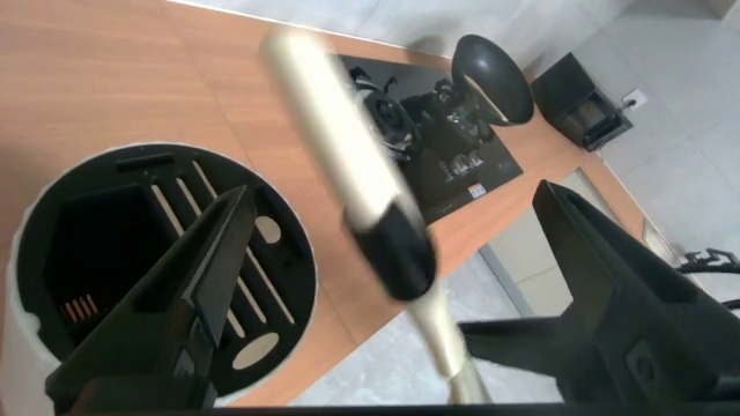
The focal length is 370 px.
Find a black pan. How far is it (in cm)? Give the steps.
Position in the image: (491, 75)
Opposite edges: (456, 45), (527, 121)
Span in pixels = √((527 - 456)² + (121 - 45)²) = 104 px
Real span ≈ 32.1 cm
Depth = focal length · real span / span in pixels = 370 · 32.1 / 104 = 114.2 cm
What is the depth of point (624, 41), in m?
1.689
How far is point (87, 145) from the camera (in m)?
0.381
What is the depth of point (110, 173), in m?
0.180
